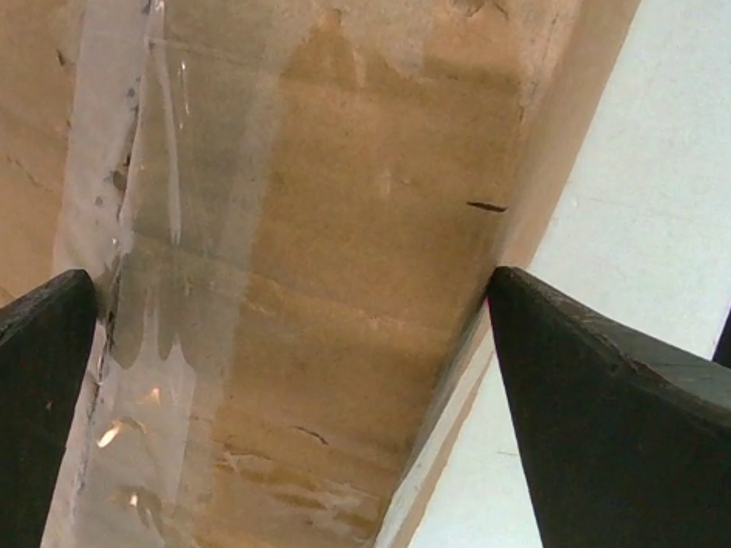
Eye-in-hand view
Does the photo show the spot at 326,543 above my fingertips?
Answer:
No.
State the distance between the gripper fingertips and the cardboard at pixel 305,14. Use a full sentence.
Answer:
The separation between the fingertips and the cardboard at pixel 305,14 measures 2.4 inches.
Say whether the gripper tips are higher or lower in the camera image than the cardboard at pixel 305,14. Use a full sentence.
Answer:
The gripper tips are lower in the camera image.
